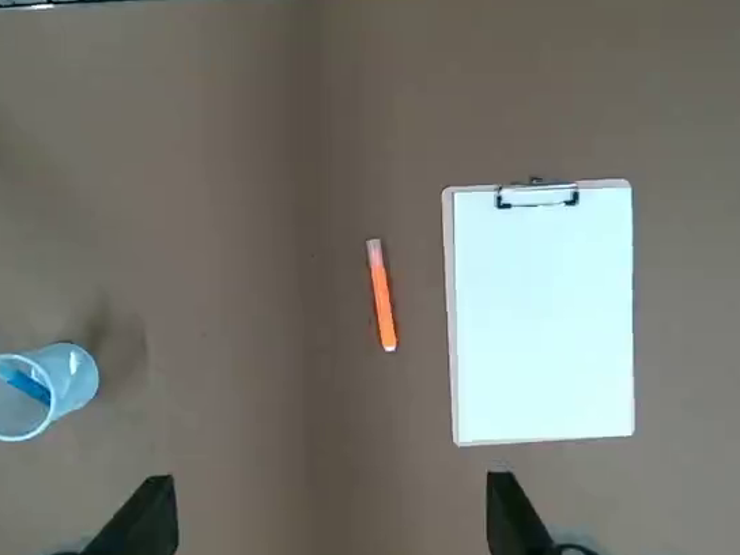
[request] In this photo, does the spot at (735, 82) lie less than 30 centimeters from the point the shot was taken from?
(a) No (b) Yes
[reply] (a)
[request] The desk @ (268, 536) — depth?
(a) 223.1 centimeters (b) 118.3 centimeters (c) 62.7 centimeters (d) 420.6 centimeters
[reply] (c)
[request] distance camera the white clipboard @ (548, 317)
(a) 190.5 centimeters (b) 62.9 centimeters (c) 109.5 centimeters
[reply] (b)
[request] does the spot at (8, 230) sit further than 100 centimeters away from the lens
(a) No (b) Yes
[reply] (a)
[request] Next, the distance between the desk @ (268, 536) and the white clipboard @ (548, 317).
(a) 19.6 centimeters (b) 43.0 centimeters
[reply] (b)
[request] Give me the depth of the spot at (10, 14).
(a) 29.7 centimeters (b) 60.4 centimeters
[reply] (b)
